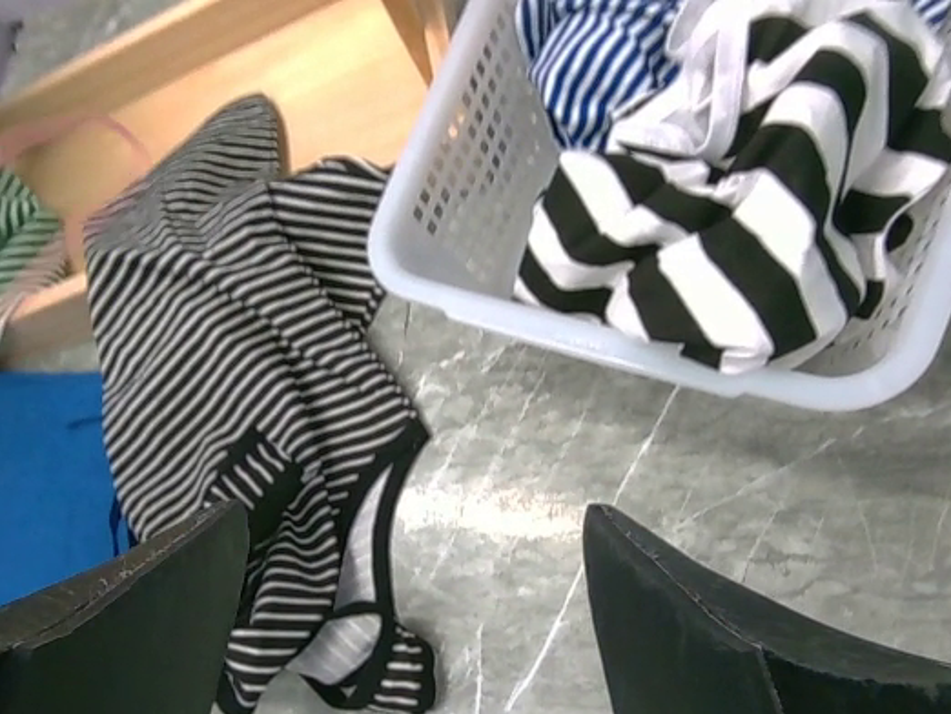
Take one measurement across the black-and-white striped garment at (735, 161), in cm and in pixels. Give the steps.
Actual span ≈ 14.7 cm
Endpoints: (632, 112), (901, 240)
Span in pixels = √((901 − 632)² + (240 − 112)²) = 298 px
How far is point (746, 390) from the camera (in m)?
0.29
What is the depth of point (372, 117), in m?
0.54
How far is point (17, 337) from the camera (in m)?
0.57
